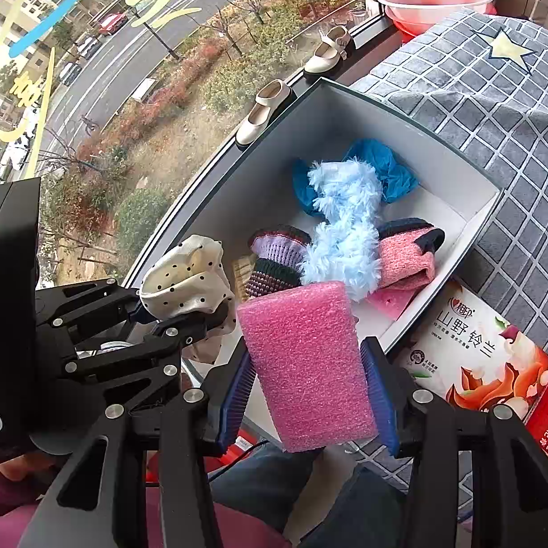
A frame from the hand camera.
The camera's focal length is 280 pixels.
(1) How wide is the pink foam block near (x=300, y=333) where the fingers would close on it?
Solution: About 0.043 m
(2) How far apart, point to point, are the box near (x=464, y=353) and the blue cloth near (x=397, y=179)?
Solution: About 0.178 m
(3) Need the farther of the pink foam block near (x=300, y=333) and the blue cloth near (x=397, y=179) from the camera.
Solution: The blue cloth
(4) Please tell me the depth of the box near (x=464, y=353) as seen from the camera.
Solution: About 0.195 m
